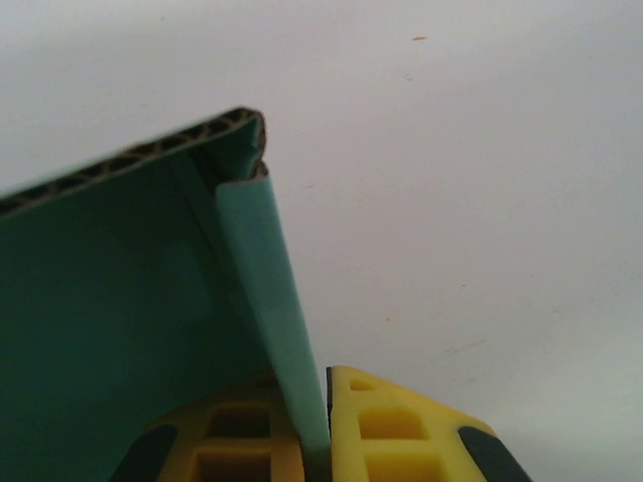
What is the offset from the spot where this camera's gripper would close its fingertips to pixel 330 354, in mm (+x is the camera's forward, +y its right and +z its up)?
(34, 1, -2)

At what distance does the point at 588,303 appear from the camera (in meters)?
0.134

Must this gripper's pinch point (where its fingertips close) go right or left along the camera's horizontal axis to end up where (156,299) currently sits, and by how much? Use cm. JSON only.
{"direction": "left", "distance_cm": 5.0}

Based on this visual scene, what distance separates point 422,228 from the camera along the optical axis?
141mm

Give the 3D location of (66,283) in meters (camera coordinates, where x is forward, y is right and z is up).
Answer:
(0.109, -0.072, -0.012)

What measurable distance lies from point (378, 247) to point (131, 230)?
7.9 cm

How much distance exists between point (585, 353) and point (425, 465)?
10.0 centimetres

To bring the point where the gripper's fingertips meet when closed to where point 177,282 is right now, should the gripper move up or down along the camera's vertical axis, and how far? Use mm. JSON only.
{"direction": "up", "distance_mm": 23}

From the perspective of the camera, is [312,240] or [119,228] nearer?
[119,228]

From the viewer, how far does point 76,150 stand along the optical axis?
0.148 m

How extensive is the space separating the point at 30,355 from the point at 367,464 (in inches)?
3.98

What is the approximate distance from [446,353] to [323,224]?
0.060m

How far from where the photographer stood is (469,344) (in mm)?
129

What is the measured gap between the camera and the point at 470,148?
15.2 centimetres

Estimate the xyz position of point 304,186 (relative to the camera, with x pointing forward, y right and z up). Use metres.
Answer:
(0.145, -0.007, 0.020)

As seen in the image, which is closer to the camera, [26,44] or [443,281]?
[443,281]

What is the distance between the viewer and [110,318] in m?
0.112

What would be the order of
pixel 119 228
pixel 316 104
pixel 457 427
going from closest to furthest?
1. pixel 457 427
2. pixel 119 228
3. pixel 316 104

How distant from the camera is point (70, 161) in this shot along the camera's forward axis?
0.147 m

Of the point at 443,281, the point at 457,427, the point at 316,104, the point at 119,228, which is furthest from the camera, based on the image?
the point at 316,104

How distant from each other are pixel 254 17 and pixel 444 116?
0.092m

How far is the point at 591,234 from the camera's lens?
14.2cm

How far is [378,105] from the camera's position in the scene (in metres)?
0.157

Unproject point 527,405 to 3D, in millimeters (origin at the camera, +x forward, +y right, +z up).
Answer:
(124, 65, -52)

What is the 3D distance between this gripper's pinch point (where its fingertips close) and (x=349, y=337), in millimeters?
37

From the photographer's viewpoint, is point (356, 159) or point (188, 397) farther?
point (356, 159)

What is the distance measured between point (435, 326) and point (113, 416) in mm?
103
